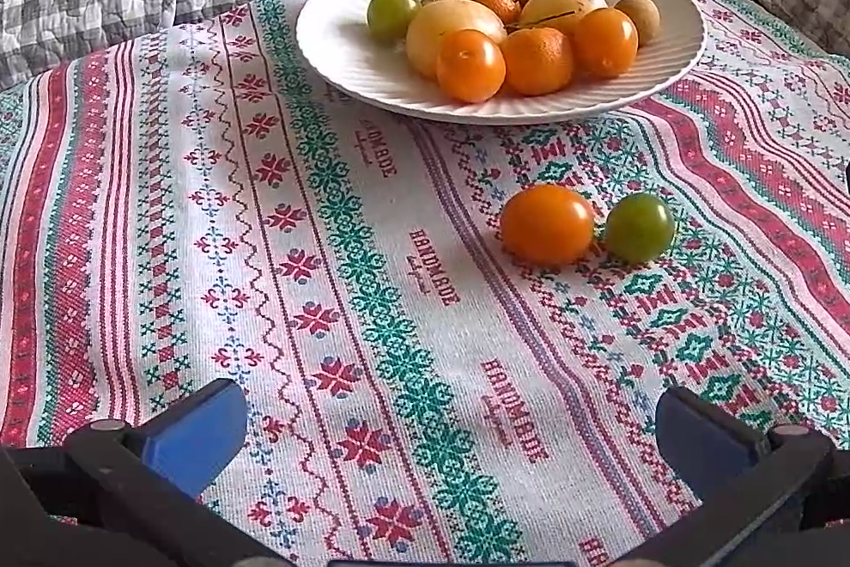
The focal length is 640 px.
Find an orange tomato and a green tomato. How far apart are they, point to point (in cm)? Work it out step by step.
Orange tomato: at (549, 221), depth ≈ 23.1 cm
Green tomato: at (640, 228), depth ≈ 23.2 cm
Offset in the image plane ≈ 3.5 cm
Depth offset = 23.2 − 23.1 = 0.1 cm
Total distance = √(offset in the image plane² + depth offset²) = √(3.5² + 0.1²) = 3.5 cm
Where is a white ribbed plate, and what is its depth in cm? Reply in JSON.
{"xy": [334, 42], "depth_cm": 31.1}
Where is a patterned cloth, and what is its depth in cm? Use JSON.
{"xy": [167, 213], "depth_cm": 25.7}
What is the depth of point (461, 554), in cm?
16.7
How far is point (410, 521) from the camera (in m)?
0.174
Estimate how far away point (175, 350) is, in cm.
20.7
